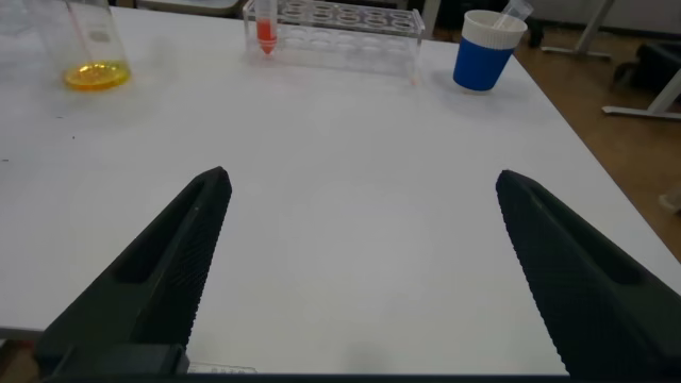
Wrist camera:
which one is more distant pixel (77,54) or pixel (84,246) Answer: Pixel (77,54).
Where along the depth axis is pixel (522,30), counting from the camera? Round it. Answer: Approximately 43 centimeters.
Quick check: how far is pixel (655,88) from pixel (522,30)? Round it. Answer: Approximately 265 centimeters.
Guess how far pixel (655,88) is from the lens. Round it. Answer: Approximately 225 centimeters.
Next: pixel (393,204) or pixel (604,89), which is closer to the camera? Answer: Pixel (393,204).
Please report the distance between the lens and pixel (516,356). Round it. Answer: Approximately 23 centimeters.
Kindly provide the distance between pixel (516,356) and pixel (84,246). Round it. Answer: Approximately 32 centimeters.
